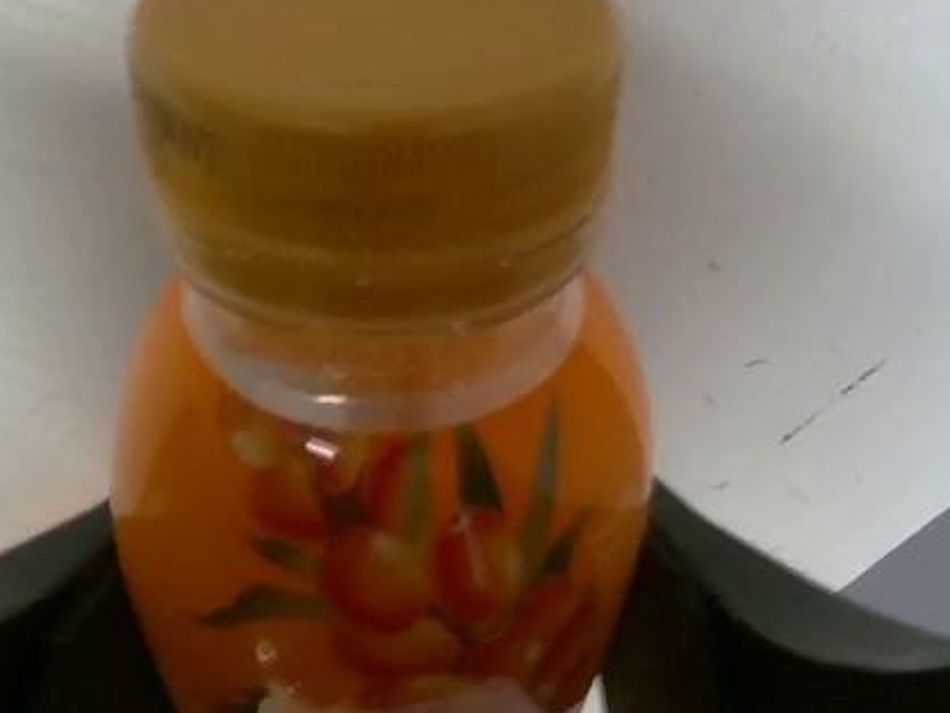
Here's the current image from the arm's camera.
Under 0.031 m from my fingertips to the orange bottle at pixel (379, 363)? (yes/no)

No

